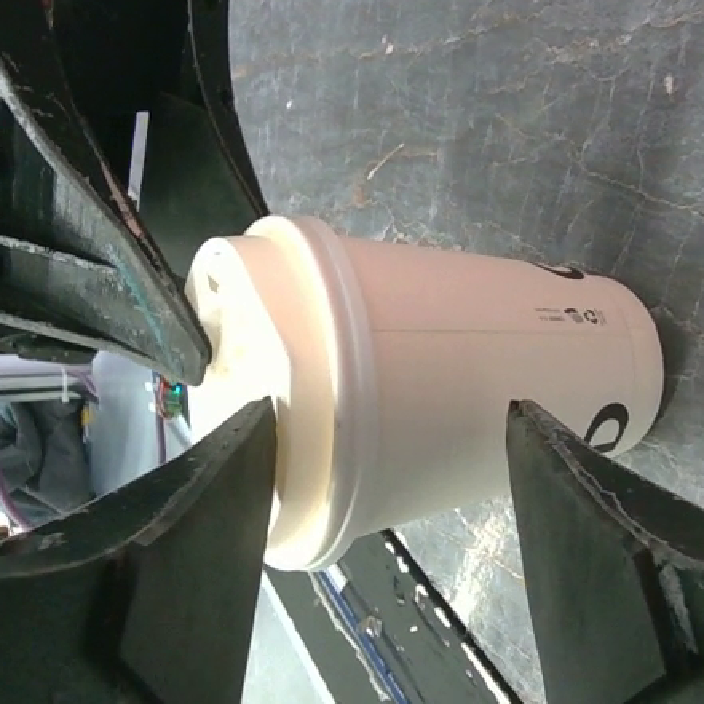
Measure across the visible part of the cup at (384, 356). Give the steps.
Physical size ≈ 12.5 cm
Edge pixels: (193, 431), (593, 276)
Apparent size = √((593 - 193)² + (431 - 276)²) = 429 px
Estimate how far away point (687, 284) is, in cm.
20.5
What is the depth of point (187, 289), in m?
0.186
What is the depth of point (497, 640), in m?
0.276
